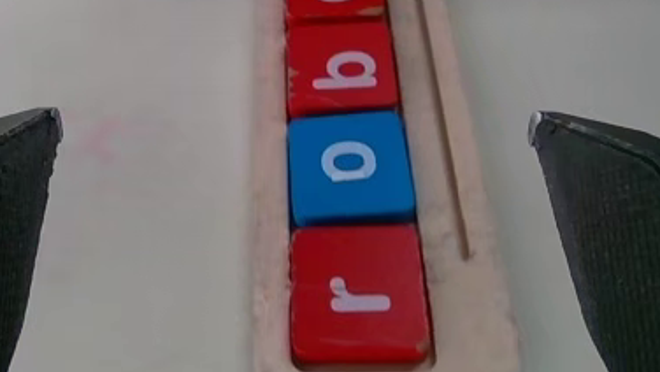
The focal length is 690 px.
**Question:** Which image half, right or left, should the arm drop a lid in so it is on the other side from the pale wood tray near (473,369)?
**Answer:** left

**Question:** In standard image coordinates, is the x value of the pale wood tray near (473,369) less than half the image width?
**Answer:** no

